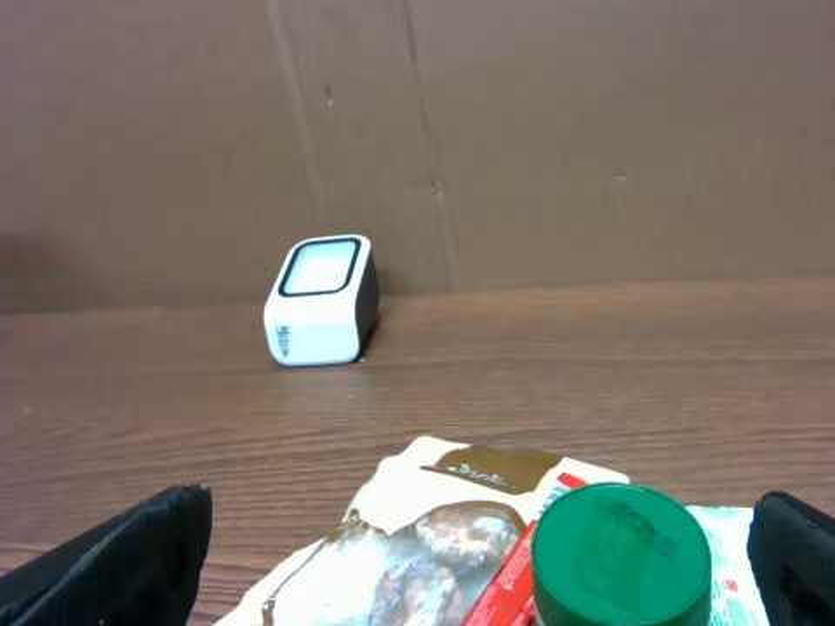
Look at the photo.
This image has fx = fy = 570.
Q1. Along the direction of approach, how far does the green-lidded jar lie ahead of the tips? Give it in mm. Digits only.
A1. 83

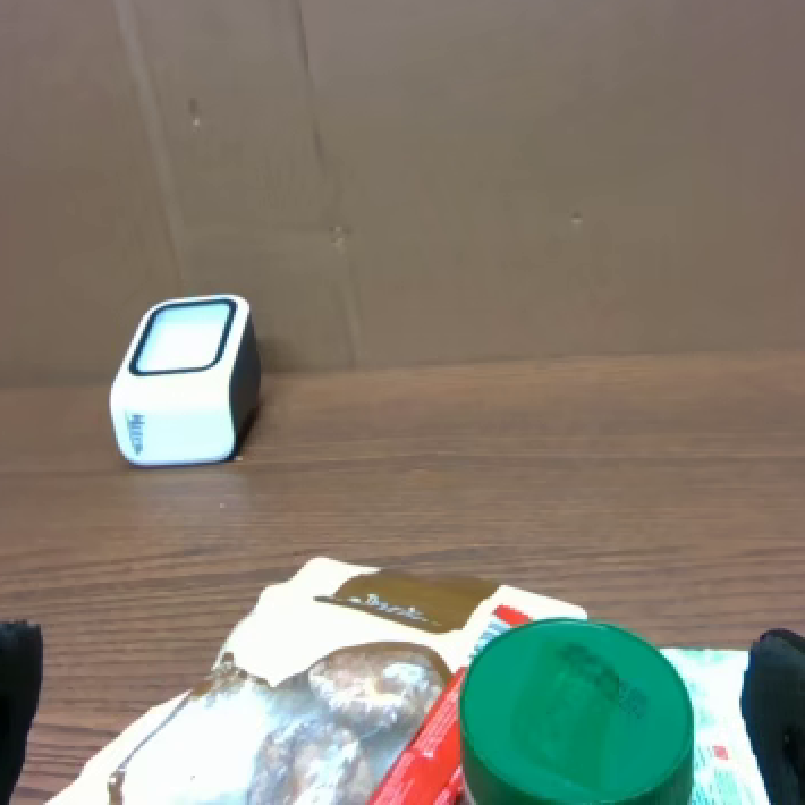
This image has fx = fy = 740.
Q2. Along the direction of approach, how far does the green-lidded jar lie ahead of the tips? Give it in mm. Digits only.
A2. 83

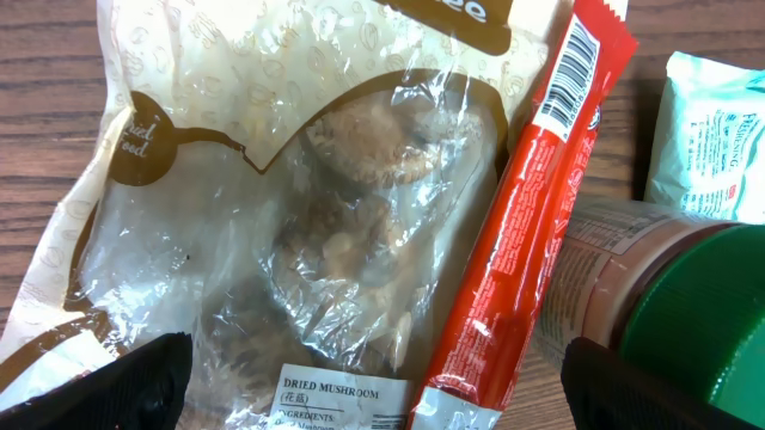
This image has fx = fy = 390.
Q3. Along the direction of approach, how far does the teal packet lie ahead of the tips? Give it in mm. Digits only.
A3. 63

